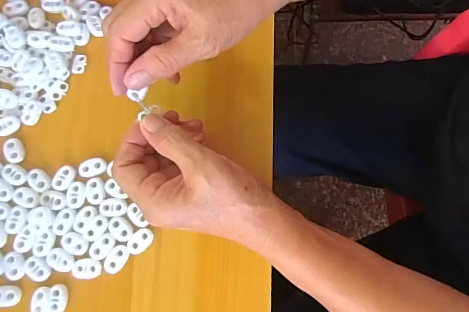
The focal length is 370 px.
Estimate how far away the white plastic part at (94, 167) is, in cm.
31.7
